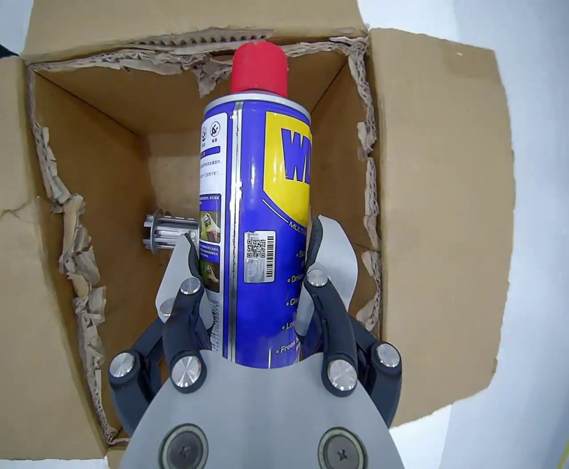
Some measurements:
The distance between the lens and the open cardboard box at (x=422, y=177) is 143 millimetres.
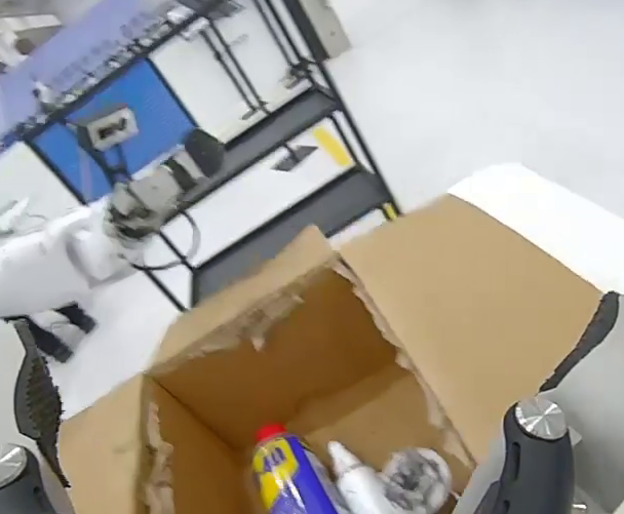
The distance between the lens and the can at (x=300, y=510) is 385 millimetres.
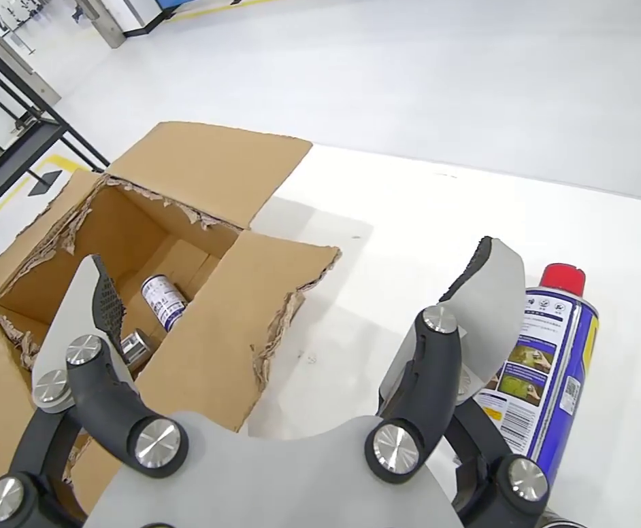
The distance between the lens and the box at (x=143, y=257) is 520 millimetres.
